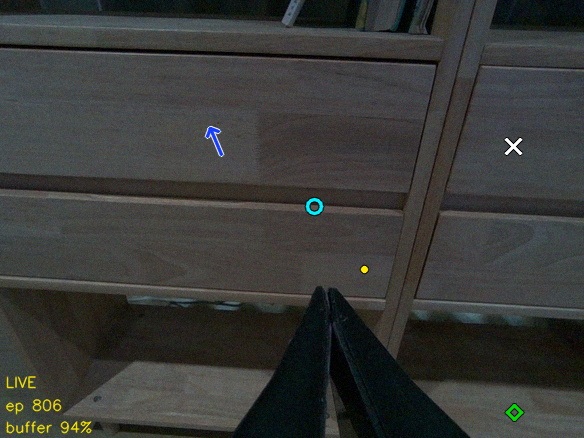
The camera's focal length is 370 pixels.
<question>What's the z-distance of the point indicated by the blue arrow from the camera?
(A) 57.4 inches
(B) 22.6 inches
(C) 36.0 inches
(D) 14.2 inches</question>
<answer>(D) 14.2 inches</answer>
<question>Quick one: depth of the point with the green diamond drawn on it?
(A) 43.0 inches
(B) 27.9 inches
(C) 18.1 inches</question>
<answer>(B) 27.9 inches</answer>
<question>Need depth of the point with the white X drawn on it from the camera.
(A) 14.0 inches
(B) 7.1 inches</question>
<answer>(A) 14.0 inches</answer>
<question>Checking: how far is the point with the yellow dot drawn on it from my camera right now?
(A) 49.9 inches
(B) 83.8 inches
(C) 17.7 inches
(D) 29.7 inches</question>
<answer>(C) 17.7 inches</answer>
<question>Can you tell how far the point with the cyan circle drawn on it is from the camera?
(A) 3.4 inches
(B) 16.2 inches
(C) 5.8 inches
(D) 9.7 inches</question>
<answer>(B) 16.2 inches</answer>
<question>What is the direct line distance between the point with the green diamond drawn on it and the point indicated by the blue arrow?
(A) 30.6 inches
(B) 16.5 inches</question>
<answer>(A) 30.6 inches</answer>
